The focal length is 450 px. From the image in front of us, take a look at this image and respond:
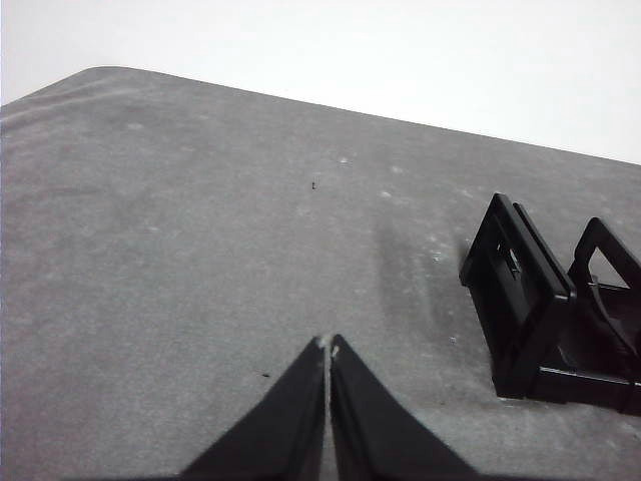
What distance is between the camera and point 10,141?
17.17 inches

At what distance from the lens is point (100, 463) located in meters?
0.20

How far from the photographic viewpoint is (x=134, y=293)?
295 millimetres

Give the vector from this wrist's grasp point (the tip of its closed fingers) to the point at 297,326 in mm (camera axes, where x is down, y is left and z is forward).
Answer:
(25, 20, 171)

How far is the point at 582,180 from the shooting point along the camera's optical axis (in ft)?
2.00

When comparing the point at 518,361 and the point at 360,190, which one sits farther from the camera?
the point at 360,190

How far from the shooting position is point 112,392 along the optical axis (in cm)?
23.3

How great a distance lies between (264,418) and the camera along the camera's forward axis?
8.2 centimetres

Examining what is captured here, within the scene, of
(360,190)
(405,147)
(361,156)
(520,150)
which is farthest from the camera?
(520,150)

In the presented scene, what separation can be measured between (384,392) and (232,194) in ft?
1.16

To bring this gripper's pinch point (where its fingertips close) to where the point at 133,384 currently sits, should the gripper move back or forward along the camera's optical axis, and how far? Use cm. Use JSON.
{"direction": "forward", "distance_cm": 11.6}

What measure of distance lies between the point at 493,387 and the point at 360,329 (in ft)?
0.29

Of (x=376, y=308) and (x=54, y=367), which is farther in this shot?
(x=376, y=308)

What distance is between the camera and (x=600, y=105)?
26.25 inches

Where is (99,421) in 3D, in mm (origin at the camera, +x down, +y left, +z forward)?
(87, 110, 219)

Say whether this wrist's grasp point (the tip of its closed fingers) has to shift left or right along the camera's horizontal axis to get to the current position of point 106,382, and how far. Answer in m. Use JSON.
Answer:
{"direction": "left", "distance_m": 0.116}

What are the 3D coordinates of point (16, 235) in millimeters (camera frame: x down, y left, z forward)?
(-4, 220, 323)

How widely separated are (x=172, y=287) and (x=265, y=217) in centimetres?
11.8

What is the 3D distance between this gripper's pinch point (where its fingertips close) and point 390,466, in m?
0.06

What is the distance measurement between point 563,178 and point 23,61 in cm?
79.9

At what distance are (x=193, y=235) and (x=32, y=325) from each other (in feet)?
0.42

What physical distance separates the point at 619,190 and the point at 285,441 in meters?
0.66

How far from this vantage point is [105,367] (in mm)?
245

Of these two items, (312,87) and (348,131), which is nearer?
(348,131)

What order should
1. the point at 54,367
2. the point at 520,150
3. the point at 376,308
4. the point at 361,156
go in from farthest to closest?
1. the point at 520,150
2. the point at 361,156
3. the point at 376,308
4. the point at 54,367

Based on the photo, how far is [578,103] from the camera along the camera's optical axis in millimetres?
667

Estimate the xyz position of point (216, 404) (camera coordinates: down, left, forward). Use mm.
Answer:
(85, 58, 237)
